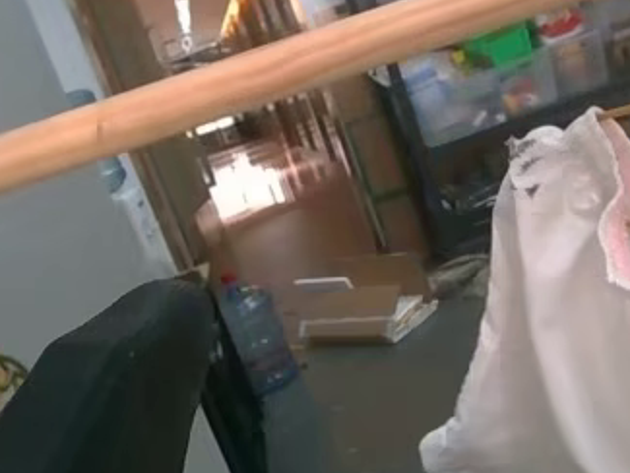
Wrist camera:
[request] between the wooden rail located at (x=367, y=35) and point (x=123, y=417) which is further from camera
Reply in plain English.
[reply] The wooden rail located at (x=367, y=35) is further away.
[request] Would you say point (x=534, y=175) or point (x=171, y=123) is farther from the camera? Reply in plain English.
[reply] Point (x=534, y=175) is more distant.
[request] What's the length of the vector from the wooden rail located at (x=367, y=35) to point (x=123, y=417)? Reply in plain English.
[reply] Roughly 30.4 centimetres in a straight line.
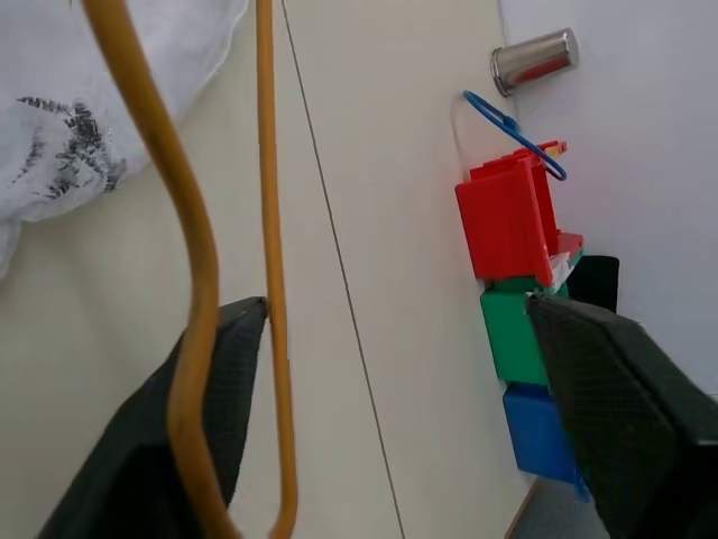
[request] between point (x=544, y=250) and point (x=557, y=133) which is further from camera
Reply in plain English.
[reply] Point (x=557, y=133) is further away.
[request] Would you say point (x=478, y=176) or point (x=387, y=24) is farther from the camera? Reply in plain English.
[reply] Point (x=478, y=176) is more distant.
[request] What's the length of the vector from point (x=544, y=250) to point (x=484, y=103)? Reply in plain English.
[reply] Roughly 19.6 centimetres in a straight line.
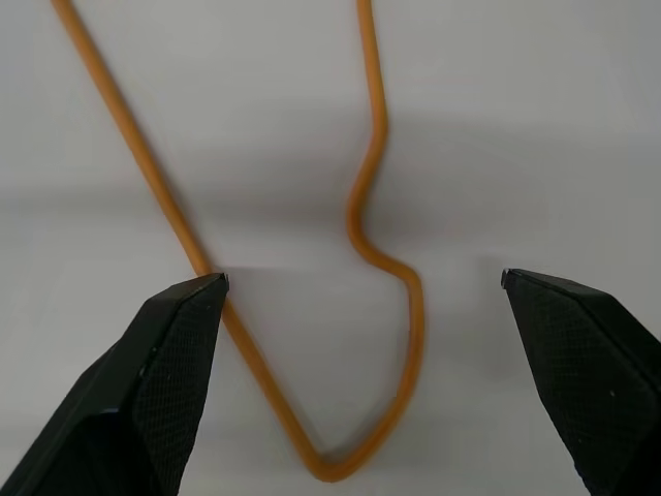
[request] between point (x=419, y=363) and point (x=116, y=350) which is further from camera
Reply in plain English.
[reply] Point (x=419, y=363) is further away.
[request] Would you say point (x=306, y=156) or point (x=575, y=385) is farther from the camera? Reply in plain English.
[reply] Point (x=306, y=156) is more distant.
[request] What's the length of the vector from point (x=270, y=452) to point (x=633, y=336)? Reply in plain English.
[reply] Roughly 8.5 centimetres in a straight line.
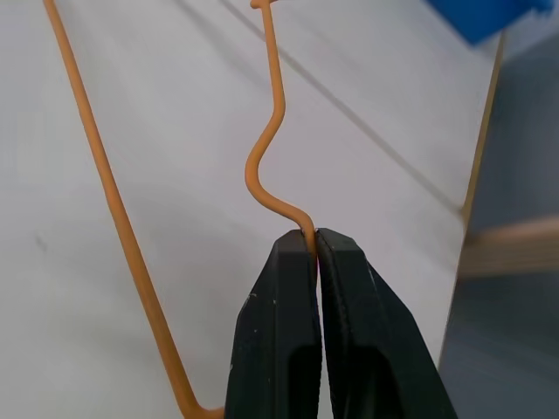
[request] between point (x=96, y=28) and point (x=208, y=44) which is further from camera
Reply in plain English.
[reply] Point (x=208, y=44) is further away.
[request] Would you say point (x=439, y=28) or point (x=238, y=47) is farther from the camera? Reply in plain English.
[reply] Point (x=439, y=28) is more distant.
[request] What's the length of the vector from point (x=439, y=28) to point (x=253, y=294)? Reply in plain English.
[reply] Roughly 46.2 centimetres in a straight line.
